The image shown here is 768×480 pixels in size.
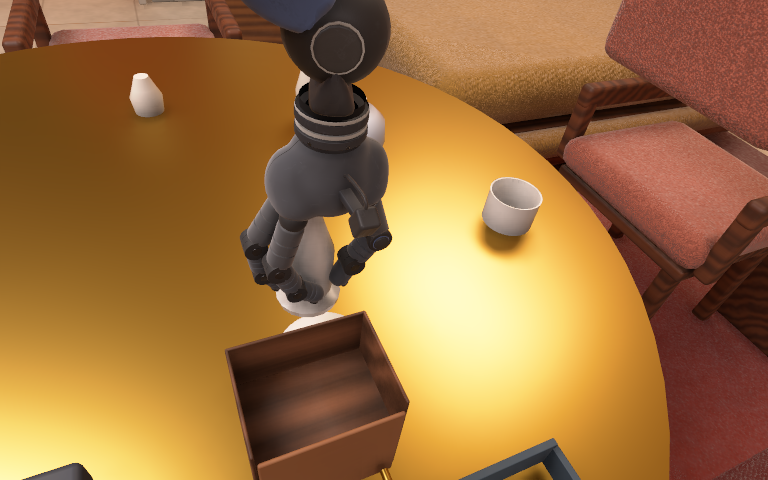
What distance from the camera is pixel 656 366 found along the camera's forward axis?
0.651 meters

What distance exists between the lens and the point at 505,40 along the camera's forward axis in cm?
212.5

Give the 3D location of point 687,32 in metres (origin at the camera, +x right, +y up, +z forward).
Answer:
(0.688, 0.470, 1.102)

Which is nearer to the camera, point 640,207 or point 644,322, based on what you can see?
point 644,322

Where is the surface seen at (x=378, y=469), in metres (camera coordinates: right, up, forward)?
(-0.005, -0.218, 0.463)

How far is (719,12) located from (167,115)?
1169 millimetres

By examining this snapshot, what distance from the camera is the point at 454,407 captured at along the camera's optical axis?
0.578 meters

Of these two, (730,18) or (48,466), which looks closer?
(48,466)

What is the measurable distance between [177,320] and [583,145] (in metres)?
1.318

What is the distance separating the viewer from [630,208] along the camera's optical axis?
1.374 meters

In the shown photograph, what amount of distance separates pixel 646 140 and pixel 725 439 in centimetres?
92.0

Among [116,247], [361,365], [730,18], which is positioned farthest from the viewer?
[730,18]

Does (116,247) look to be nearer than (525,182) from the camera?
Yes

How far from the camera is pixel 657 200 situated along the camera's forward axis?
1.333 metres

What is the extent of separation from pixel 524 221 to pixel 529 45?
1.601 meters

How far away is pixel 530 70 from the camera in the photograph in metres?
1.955

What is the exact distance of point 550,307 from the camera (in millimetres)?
707

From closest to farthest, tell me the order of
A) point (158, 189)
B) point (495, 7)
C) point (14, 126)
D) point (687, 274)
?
point (158, 189) < point (14, 126) < point (687, 274) < point (495, 7)

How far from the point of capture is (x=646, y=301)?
56.39 inches

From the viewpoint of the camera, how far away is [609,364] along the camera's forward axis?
64.5 cm

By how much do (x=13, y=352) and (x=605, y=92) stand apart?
154.3 centimetres

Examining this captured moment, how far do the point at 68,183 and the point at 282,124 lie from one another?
15.44 inches

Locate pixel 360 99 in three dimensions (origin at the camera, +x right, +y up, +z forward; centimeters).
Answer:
(-1.9, 11.5, 39.8)
